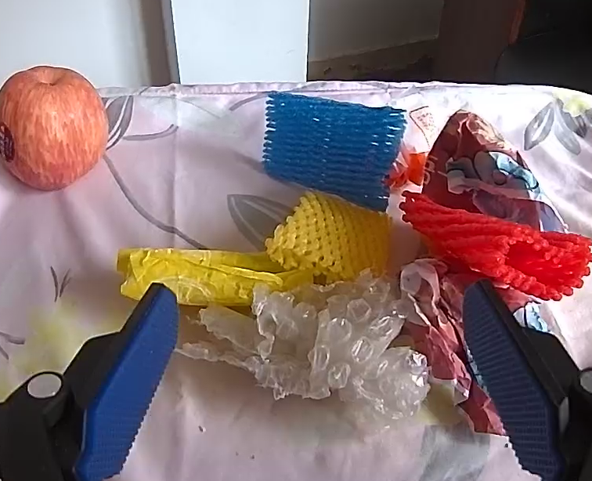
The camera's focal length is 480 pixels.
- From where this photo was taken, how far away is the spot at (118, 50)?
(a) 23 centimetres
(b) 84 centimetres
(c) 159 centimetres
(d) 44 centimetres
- (b) 84 centimetres
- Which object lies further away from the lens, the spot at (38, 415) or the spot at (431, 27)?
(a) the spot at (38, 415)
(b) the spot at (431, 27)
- (b) the spot at (431, 27)
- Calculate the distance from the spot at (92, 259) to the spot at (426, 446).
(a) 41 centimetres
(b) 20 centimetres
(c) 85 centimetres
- (b) 20 centimetres
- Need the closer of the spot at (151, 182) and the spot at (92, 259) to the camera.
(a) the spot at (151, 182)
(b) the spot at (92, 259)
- (b) the spot at (92, 259)
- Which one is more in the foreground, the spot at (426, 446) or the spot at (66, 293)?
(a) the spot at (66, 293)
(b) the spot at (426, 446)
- (b) the spot at (426, 446)
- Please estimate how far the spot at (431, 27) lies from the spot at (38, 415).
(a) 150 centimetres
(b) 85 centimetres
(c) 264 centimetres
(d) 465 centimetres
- (a) 150 centimetres
